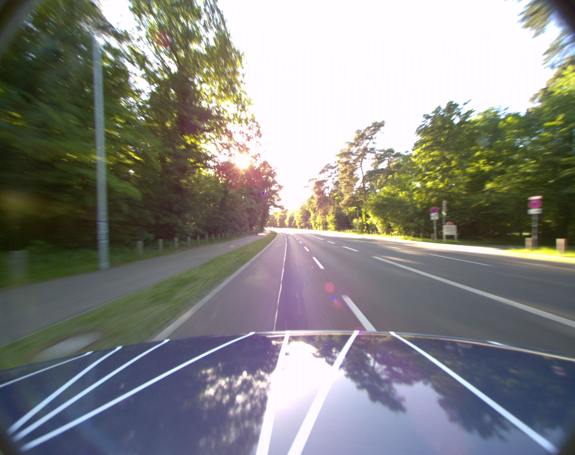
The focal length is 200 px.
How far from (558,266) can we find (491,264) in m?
2.00

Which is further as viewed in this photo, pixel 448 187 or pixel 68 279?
pixel 448 187

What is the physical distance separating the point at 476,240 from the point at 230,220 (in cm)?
2975

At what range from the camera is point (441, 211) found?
2219 centimetres

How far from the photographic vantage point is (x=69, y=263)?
26.4 feet

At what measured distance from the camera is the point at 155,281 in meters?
6.50

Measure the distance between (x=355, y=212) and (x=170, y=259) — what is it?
180 ft

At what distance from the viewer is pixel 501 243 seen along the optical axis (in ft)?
59.4

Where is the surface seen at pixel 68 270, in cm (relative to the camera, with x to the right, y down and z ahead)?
(-824, 151, 755)

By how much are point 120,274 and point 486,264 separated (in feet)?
45.9

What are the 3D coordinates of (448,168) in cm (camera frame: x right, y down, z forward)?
(1600, -608, 2022)

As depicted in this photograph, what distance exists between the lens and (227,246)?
59.7ft

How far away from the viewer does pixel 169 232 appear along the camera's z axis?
15.6 meters

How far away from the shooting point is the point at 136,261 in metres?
9.50

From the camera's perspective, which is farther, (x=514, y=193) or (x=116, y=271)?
(x=514, y=193)

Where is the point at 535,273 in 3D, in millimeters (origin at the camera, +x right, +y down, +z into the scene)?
(8048, 1408, 6575)

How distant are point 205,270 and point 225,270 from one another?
30.2 inches

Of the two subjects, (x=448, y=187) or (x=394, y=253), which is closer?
(x=394, y=253)

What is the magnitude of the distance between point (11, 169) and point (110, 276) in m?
5.25

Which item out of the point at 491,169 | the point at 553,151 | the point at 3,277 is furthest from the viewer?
the point at 491,169

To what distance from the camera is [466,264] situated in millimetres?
7971

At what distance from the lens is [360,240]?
21864 mm

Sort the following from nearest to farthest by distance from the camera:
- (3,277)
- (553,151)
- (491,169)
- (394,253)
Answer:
1. (3,277)
2. (394,253)
3. (553,151)
4. (491,169)
